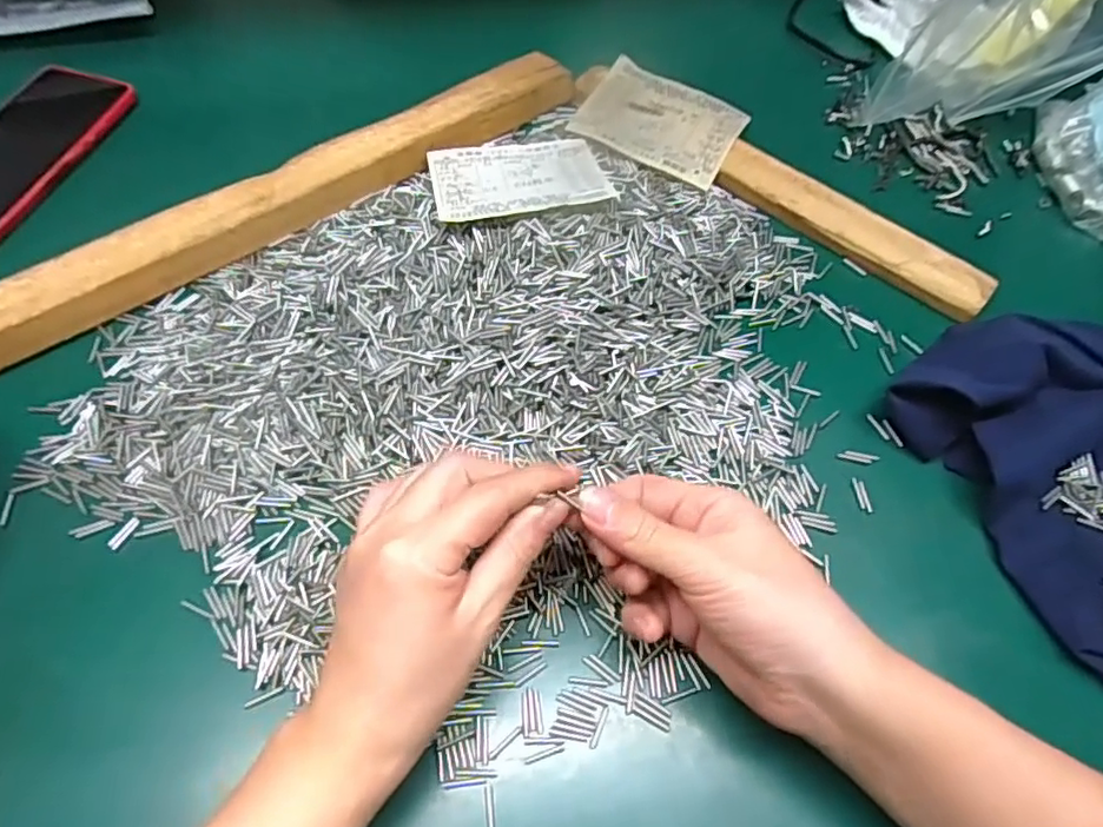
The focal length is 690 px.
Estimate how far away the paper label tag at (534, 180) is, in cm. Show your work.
Edge pixels: (432, 190), (602, 169)
Real size: about 11.1 cm
Apparent size = sqrt((602 - 432)^2 + (190 - 169)^2) = 171 px
Depth = focal length * real size / apparent size = 690 * 11.1 / 171 = 44.8 cm
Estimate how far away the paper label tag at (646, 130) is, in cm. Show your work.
Edge pixels: (592, 92), (727, 154)
Real size: about 10.6 cm
Apparent size = sqrt((727 - 592)^2 + (154 - 92)^2) = 149 px
Depth = focal length * real size / apparent size = 690 * 10.6 / 149 = 49.1 cm
